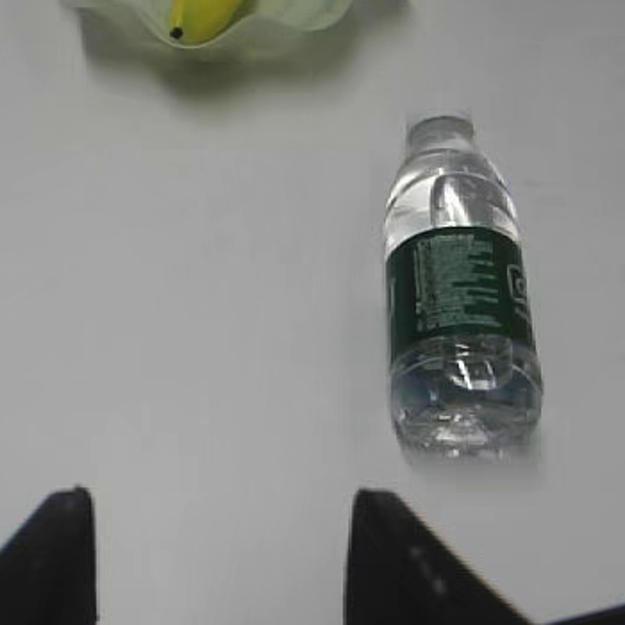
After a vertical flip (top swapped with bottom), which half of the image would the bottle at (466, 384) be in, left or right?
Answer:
Right
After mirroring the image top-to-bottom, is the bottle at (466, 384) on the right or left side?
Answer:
Right
